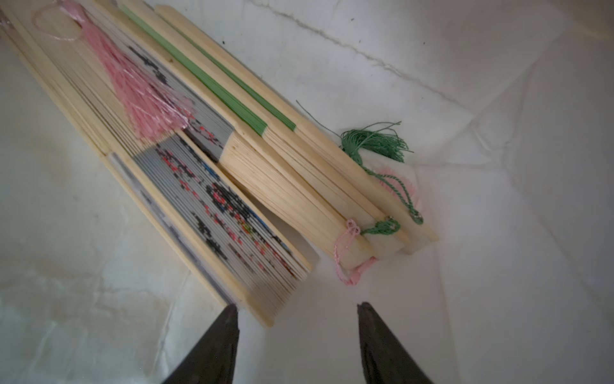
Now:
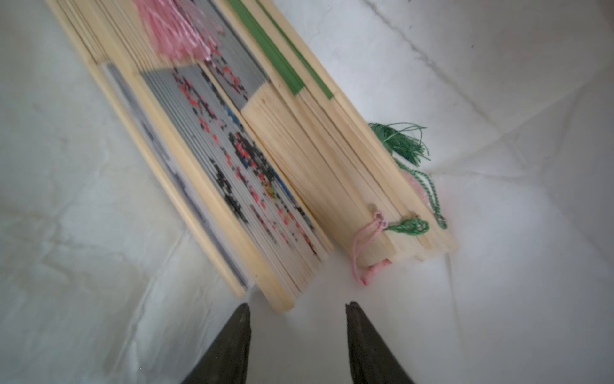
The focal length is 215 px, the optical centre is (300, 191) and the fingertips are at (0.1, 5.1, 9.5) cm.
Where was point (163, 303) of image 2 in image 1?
[182, 321]
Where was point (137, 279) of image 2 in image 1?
[161, 306]
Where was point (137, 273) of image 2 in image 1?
[159, 301]
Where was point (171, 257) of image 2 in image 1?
[185, 285]
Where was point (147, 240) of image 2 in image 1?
[164, 275]
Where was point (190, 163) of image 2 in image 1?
[175, 219]
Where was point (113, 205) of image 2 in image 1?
[136, 254]
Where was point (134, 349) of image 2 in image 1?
[164, 357]
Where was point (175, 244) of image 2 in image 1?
[186, 274]
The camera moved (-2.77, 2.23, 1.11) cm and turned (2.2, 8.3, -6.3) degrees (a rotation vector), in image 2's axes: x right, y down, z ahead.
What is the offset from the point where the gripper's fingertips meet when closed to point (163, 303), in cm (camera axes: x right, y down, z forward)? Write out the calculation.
Same point in image 1: (182, 321)
Lens distortion: small
With the camera's turn undone = (182, 321) rotated by (-2.2, -8.3, 6.3) degrees = (117, 330)
Disparity in x = 117 − 163 = -46 px
Pixels from centre = 117 − 300 = -183 px
Depth = (focal length × move right − pixels from centre × move ahead) / disparity = (215 × (-2.77) − (-183) × 1.11) / (-46) = (-595.55 − (-203.13)) / (-46) = -392.42 / (-46) = 8.5 cm
Right of the camera ≈ -5.4 cm
Down from the camera ≈ 4.1 cm
Offset = (right, down, depth) − fingertips = (-5.4, 4.1, 8.5) − (0.1, 5.1, 9.5) = (-5.5, -1.0, -1.0) cm
Between the fingers? no
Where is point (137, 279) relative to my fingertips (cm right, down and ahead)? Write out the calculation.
Same point in image 1: (161, 306)
Lens distortion: small
With the camera's turn undone = (161, 306) rotated by (-2.2, -8.3, 6.3) degrees = (93, 312)
Disparity in x = 93 − 137 = -44 px
Pixels from centre = 93 − 300 = -207 px
Depth = (focal length × move right − pixels from centre × move ahead) / disparity = (215 × (-2.77) − (-207) × 1.11) / (-44) = (-595.55 − (-229.77)) / (-44) = -365.78 / (-44) = 8.3 cm
Right of the camera ≈ -6.3 cm
Down from the camera ≈ 3.2 cm
Offset = (right, down, depth) − fingertips = (-6.3, 3.2, 8.3) − (0.1, 5.1, 9.5) = (-6.4, -1.9, -1.2) cm
Between the fingers? no
